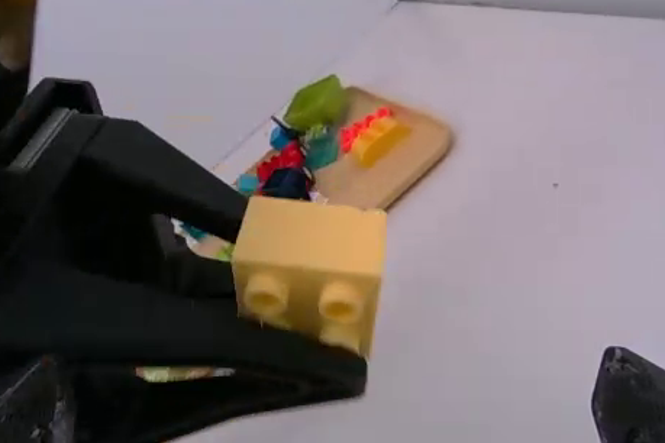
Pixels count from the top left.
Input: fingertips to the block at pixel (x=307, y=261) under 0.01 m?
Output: No.
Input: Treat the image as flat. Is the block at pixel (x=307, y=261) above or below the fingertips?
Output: Above.
